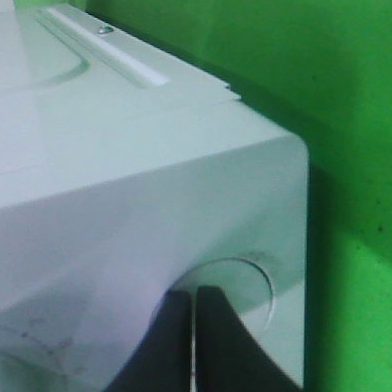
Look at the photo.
point (x=64, y=138) camera distance: 12 cm
the button at (x=241, y=276) z distance from camera: 12 cm
point (x=14, y=171) depth: 11 cm
point (x=88, y=280)/point (x=84, y=107) closer to camera: point (x=88, y=280)
range to point (x=215, y=295): 11 cm
